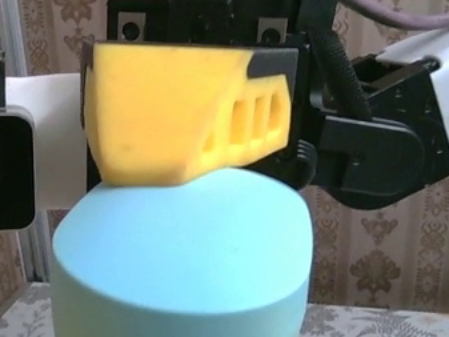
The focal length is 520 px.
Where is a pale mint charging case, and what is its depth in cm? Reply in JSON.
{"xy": [180, 283], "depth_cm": 6.7}
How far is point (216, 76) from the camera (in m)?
0.102
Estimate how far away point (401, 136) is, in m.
0.228
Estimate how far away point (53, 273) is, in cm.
7.4
